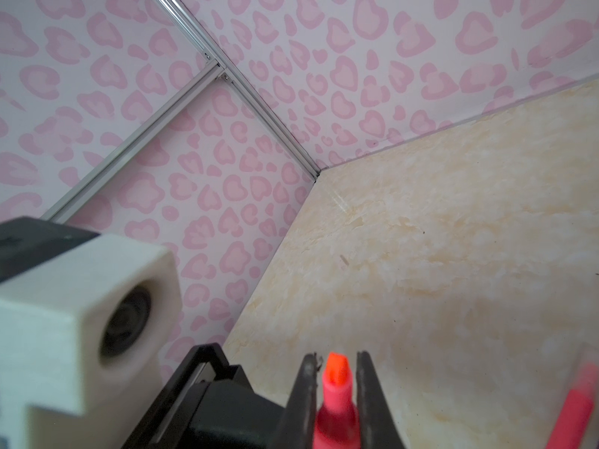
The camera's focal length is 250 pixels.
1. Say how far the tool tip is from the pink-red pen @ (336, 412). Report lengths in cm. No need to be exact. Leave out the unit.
3
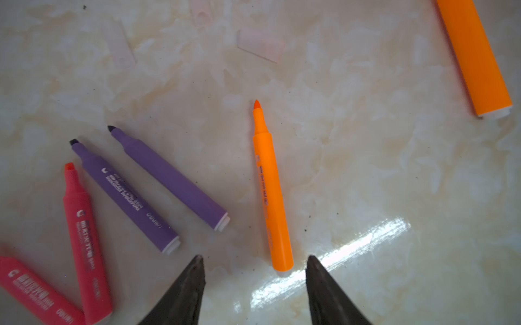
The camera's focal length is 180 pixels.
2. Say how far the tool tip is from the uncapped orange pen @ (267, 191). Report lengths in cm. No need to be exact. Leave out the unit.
5
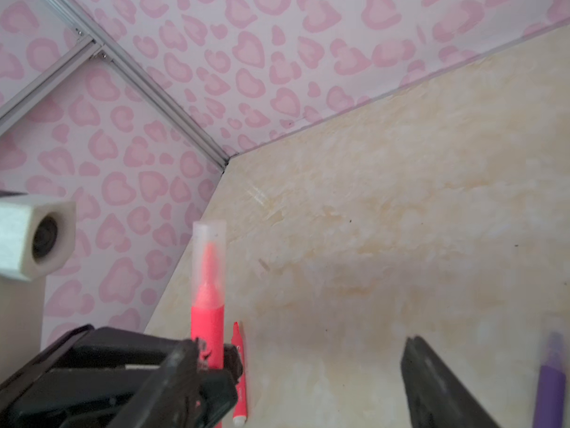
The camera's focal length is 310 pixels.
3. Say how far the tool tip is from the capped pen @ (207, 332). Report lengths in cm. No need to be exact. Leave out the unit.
6
